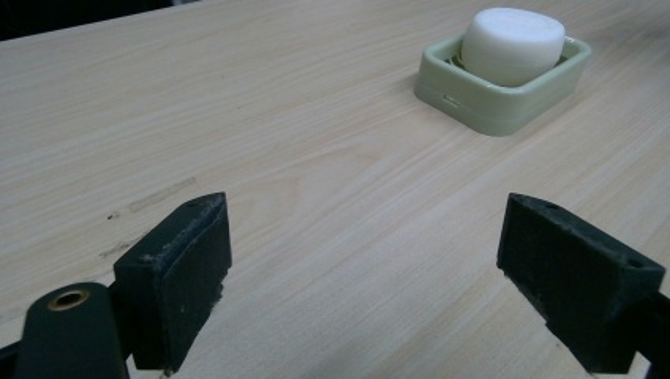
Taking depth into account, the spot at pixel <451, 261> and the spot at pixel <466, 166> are 7 centimetres apart.
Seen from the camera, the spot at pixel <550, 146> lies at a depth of 24 centimetres.
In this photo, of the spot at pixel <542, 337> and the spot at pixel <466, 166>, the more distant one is the spot at pixel <466, 166>.
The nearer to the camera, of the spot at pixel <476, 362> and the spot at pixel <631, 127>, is the spot at pixel <476, 362>.
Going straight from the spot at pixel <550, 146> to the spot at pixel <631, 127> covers 7 centimetres.
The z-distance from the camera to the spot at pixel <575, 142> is 24 centimetres.
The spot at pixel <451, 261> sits 17 centimetres from the camera.
